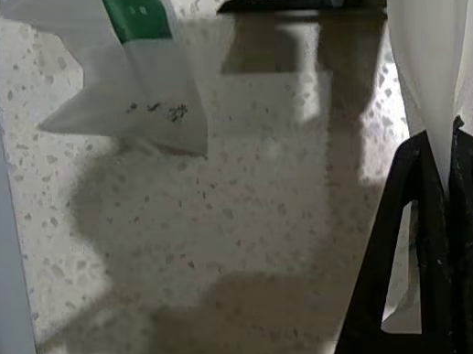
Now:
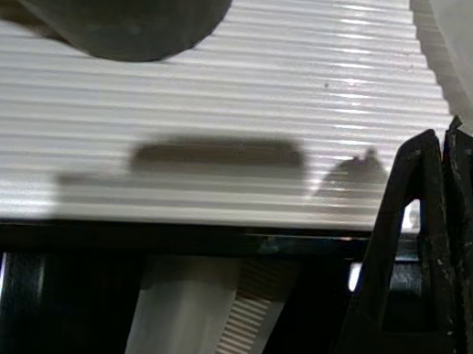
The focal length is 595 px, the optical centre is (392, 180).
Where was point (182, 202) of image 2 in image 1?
out of view
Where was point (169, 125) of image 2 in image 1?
out of view
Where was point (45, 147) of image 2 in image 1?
out of view
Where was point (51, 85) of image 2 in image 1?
out of view
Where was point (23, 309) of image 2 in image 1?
out of view
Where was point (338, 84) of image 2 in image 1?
out of view
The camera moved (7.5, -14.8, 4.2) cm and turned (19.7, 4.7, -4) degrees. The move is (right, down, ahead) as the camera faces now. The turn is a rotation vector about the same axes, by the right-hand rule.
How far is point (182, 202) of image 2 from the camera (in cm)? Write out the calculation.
Same point in image 1: out of view, so can't triangulate
Depth: about 17.1 cm
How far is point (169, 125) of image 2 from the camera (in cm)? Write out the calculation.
Same point in image 1: out of view, so can't triangulate
Depth: about 17.5 cm
